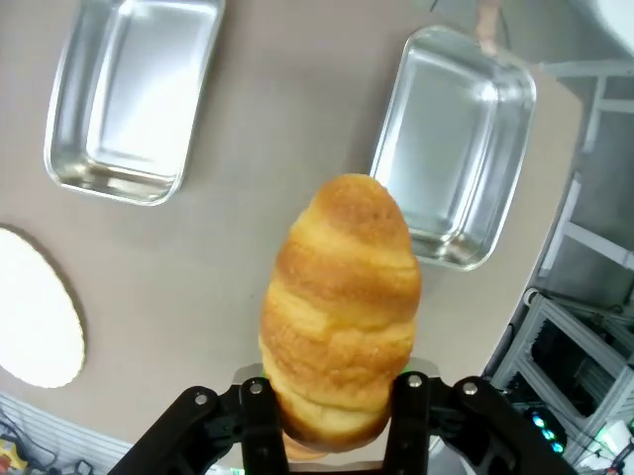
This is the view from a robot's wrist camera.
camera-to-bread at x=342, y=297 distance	9.3 cm.
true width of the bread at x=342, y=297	4.6 cm.
